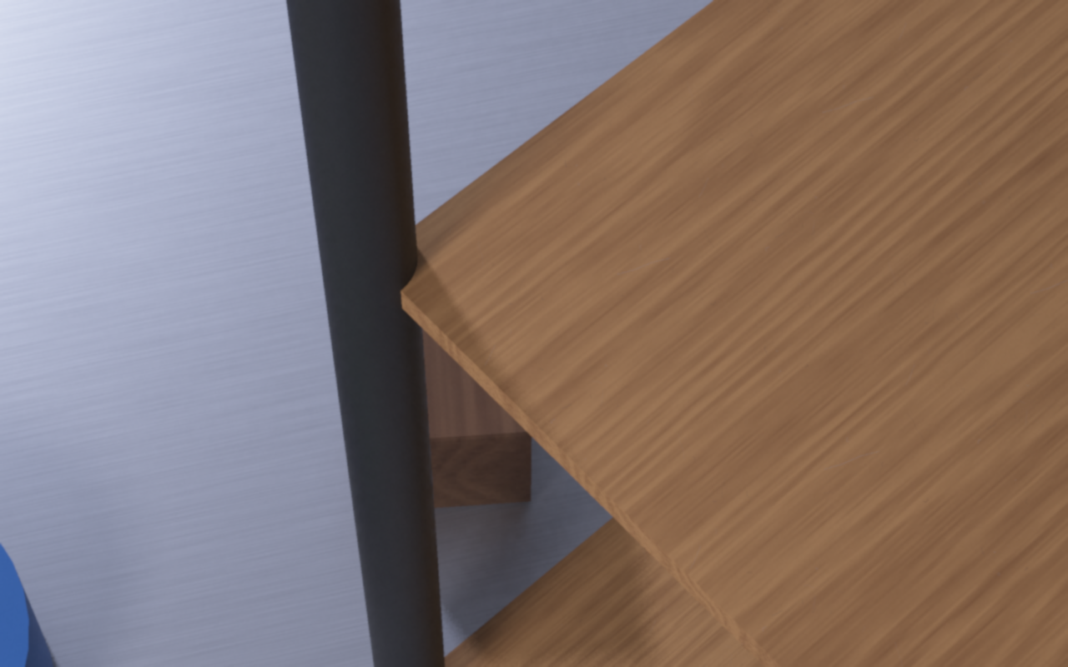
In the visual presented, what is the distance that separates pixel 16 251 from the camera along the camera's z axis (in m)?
0.813

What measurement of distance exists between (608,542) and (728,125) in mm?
238

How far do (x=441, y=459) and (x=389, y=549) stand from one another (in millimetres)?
113

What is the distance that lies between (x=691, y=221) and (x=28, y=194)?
0.349 meters

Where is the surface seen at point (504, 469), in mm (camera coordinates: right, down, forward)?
(-9, 40, 751)

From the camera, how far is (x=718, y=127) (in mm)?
545

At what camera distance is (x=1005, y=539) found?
499mm

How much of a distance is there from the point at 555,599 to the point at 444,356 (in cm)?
7.8

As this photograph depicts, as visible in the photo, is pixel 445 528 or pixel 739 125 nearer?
pixel 739 125

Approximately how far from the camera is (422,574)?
65.0 centimetres

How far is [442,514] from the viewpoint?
0.770 metres

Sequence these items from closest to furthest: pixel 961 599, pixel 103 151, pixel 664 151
pixel 961 599, pixel 664 151, pixel 103 151

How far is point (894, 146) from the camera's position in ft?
1.781

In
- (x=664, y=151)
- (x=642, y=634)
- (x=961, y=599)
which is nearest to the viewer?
(x=961, y=599)

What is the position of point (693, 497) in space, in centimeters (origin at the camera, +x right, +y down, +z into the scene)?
(3.1, 3.2, 50.3)

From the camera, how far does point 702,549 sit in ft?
1.632

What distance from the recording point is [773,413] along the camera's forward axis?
51.2 centimetres

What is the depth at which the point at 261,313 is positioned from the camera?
0.803 m

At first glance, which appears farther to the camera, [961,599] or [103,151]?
[103,151]

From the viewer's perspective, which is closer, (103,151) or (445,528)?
(445,528)

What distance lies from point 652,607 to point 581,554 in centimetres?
2.6

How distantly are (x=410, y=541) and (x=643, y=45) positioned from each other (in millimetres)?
276

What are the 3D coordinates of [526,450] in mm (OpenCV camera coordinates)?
(-2, 34, 741)
